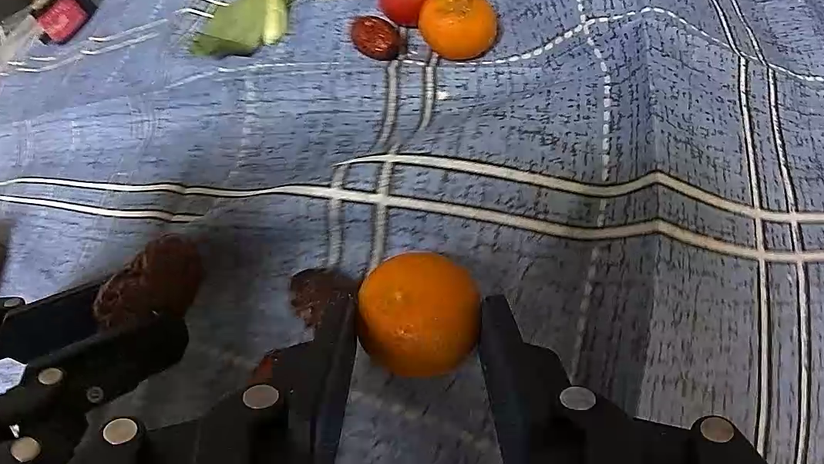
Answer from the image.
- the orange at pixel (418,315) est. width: 3.0 centimeters
